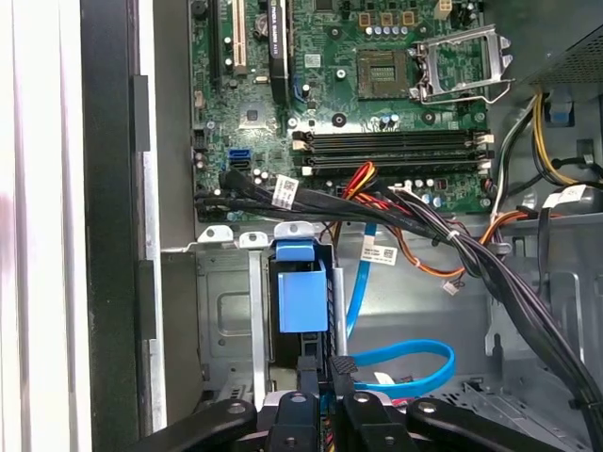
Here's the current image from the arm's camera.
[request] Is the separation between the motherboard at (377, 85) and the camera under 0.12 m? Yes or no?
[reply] No
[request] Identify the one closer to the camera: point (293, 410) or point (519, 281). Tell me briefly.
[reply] Point (293, 410) is closest.
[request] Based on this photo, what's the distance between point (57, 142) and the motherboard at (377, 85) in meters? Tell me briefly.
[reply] It's about 0.278 m.
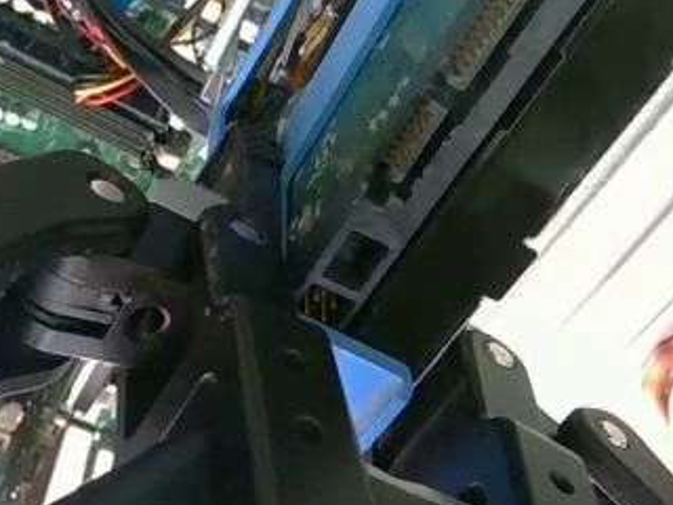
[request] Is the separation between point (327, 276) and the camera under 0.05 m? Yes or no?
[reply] No
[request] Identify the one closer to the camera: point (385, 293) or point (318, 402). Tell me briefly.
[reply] Point (318, 402) is closest.
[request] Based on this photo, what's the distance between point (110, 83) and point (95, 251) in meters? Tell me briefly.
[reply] It's about 0.227 m.
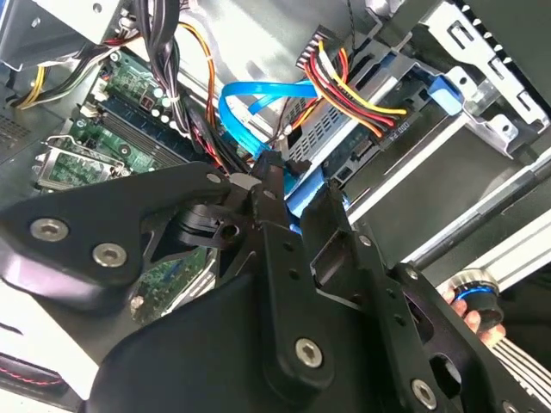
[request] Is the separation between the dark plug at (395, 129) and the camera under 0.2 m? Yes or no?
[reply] Yes
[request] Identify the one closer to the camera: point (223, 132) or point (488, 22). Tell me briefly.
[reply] Point (488, 22) is closest.
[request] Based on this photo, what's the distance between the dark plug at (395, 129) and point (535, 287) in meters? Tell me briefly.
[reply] It's about 0.676 m.
